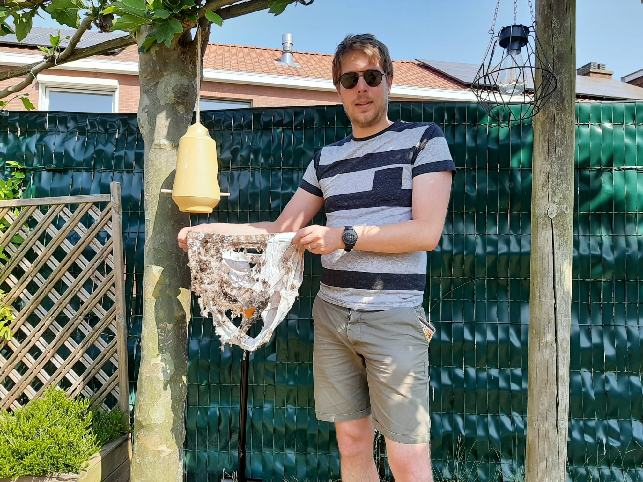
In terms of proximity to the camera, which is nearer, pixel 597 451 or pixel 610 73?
pixel 597 451

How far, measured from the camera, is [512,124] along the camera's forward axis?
7.59 ft

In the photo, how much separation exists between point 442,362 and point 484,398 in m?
0.30

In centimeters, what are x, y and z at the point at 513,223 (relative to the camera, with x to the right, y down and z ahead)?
(108, -10, 229)

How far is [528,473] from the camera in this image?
5.28 ft

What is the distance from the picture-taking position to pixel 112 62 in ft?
25.9

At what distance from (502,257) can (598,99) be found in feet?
29.4

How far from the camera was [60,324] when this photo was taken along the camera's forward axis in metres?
2.46

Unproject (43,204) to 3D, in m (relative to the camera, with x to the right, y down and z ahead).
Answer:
(-1.56, -0.21, 2.31)

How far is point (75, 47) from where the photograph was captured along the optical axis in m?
2.18

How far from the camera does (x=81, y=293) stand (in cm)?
241

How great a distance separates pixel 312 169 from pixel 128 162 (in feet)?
4.26

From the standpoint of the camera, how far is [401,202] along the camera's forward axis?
61.4 inches

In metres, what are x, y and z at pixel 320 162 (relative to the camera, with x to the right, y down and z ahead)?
(0.00, -0.35, 1.83)

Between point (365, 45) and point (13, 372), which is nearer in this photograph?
point (365, 45)

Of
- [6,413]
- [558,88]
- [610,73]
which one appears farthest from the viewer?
[610,73]

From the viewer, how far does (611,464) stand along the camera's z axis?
2.20 meters

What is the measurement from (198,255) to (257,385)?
1.13 meters

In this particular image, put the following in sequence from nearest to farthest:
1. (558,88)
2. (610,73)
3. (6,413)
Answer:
(558,88)
(6,413)
(610,73)

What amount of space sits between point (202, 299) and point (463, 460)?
1.74 meters

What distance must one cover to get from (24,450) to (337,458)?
1.55m

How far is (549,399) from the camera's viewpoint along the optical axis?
1566 millimetres

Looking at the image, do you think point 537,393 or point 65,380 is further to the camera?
point 65,380
